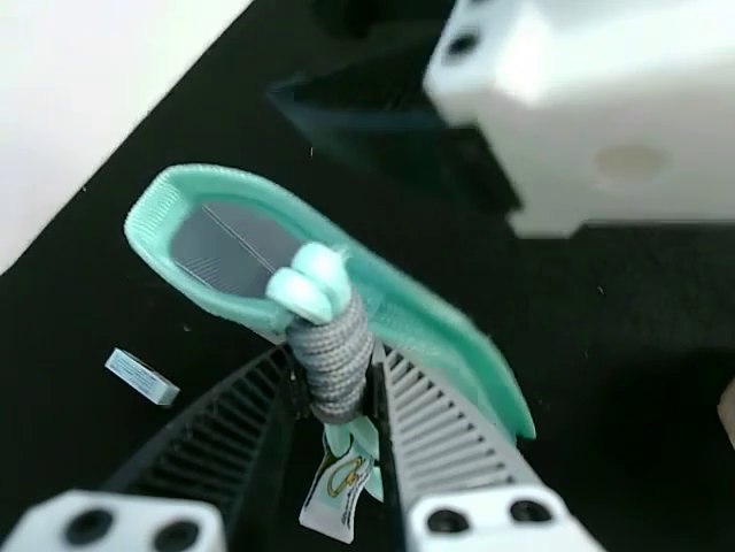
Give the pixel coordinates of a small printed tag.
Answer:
[335,493]

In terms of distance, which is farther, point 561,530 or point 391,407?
point 391,407

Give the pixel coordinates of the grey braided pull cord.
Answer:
(327,334)

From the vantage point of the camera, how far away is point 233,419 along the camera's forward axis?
101 millimetres

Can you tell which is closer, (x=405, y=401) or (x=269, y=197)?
(x=405, y=401)

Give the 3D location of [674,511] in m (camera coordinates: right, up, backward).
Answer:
(0.168, -0.127, -0.275)

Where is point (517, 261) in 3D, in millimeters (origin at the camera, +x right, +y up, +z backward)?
(104, 5, -339)

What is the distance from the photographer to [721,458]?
10.90 inches

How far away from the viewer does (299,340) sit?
0.112 m

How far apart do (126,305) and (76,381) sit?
0.068 meters

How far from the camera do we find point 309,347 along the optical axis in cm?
11.2

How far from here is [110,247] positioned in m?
0.432

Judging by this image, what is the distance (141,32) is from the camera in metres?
0.491

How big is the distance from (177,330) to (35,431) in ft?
0.443

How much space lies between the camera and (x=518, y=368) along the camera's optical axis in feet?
1.046

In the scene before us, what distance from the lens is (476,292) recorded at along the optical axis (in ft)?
1.115

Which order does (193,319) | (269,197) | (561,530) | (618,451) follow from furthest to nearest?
1. (193,319)
2. (618,451)
3. (269,197)
4. (561,530)

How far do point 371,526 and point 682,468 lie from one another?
174mm

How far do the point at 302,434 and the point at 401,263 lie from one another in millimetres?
130
